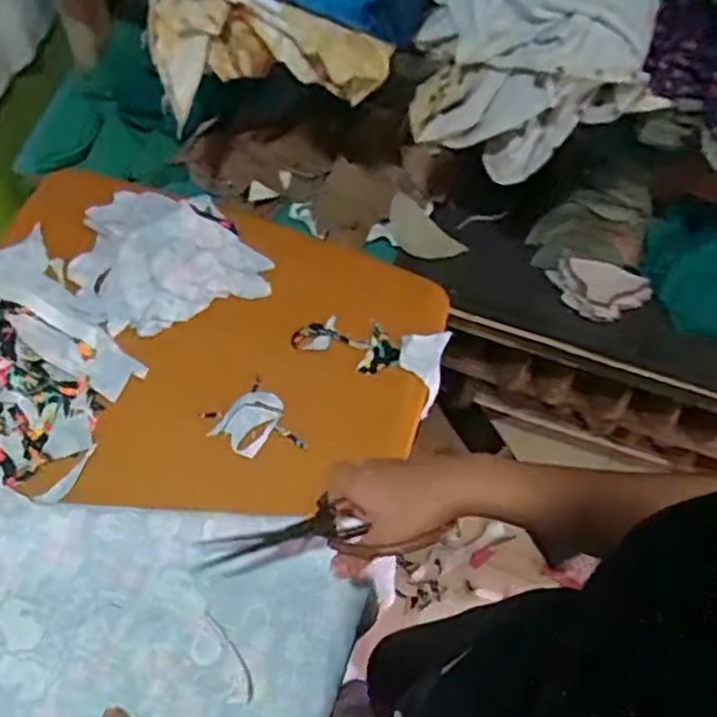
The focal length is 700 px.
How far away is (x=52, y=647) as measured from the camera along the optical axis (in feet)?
1.711

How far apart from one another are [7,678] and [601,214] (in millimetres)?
807

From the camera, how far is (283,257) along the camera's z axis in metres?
0.751

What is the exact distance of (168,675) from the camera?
0.515m

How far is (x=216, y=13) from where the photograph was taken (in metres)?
0.700

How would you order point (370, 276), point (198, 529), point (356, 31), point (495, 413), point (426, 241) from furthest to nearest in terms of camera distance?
point (495, 413) → point (426, 241) → point (370, 276) → point (356, 31) → point (198, 529)

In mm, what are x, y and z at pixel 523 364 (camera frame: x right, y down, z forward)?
(236, 20, 1061)

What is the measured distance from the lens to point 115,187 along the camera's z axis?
796mm

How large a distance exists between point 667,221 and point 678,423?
30.1 cm

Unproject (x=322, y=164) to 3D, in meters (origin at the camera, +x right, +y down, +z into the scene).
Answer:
(-0.052, -0.239, 0.950)

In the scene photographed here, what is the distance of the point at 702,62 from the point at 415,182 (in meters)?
0.341

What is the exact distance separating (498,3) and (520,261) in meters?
0.329

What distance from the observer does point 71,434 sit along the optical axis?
0.628 metres

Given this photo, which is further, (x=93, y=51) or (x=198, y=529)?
(x=93, y=51)

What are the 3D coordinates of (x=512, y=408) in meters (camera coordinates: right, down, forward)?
(0.275, 0.104, 1.306)

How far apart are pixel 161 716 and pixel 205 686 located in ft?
0.132

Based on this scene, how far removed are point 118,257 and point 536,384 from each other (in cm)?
64.7

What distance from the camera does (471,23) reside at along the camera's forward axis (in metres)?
0.663

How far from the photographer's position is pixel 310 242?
75.9cm

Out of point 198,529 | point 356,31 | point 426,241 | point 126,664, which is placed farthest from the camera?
point 426,241

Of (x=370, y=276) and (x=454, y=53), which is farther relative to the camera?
(x=370, y=276)

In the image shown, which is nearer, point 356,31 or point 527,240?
point 356,31

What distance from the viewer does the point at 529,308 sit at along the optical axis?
2.896 ft
